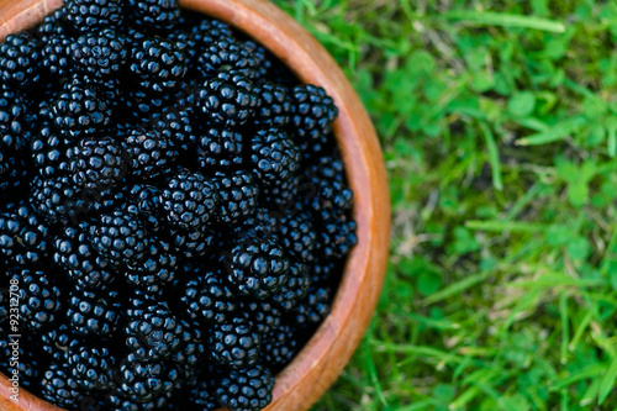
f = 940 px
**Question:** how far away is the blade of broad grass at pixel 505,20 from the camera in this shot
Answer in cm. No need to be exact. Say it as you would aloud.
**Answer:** forty-three centimetres

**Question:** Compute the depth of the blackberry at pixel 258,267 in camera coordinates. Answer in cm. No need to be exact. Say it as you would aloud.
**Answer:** thirty-two centimetres

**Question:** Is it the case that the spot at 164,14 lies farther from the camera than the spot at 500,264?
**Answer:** no

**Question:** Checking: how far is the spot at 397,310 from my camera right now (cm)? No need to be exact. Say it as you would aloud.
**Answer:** forty-three centimetres

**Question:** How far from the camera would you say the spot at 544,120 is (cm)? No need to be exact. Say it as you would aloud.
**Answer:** forty-three centimetres

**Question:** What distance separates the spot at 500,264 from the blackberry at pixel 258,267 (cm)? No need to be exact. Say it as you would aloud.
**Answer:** sixteen centimetres

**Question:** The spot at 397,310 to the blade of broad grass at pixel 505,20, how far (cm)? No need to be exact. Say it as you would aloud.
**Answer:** fourteen centimetres

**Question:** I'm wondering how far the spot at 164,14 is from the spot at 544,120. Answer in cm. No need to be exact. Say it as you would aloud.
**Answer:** nineteen centimetres

